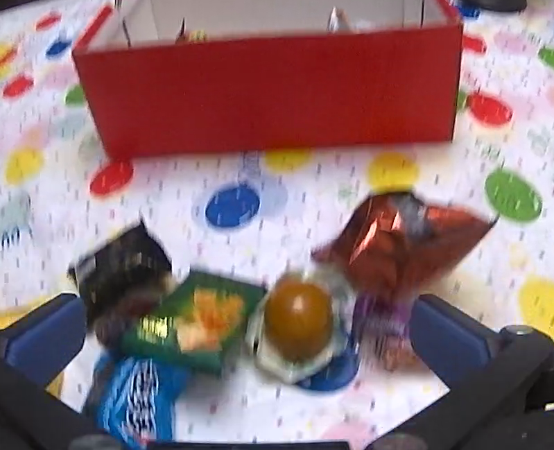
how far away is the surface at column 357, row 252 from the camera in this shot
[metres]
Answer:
0.255 metres
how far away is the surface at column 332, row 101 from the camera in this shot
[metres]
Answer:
0.359 metres
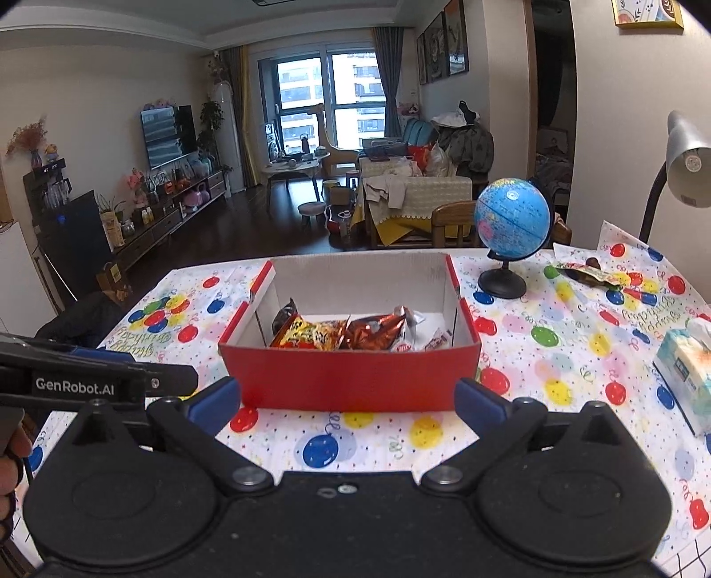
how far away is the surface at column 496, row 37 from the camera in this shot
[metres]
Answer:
1.424 metres
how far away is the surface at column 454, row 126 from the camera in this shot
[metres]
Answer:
1.905 metres
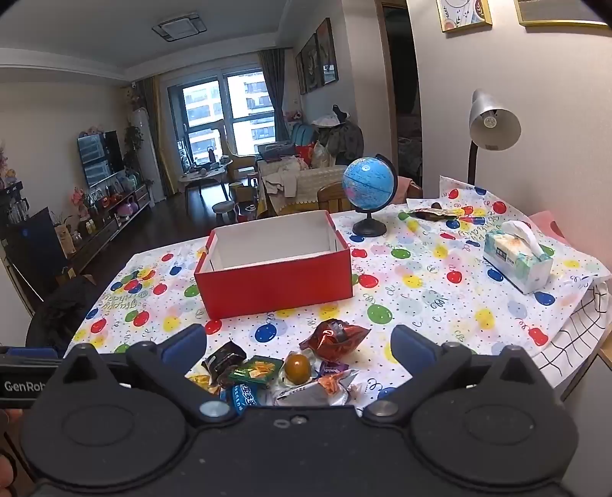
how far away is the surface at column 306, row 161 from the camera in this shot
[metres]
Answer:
2.549 metres
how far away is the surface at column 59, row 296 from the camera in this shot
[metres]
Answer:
0.639 metres
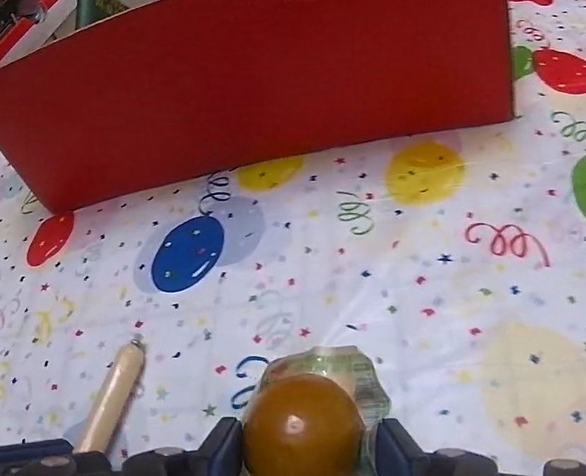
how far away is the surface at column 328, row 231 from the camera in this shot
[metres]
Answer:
0.234 metres
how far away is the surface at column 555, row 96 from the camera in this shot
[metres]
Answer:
0.256 metres
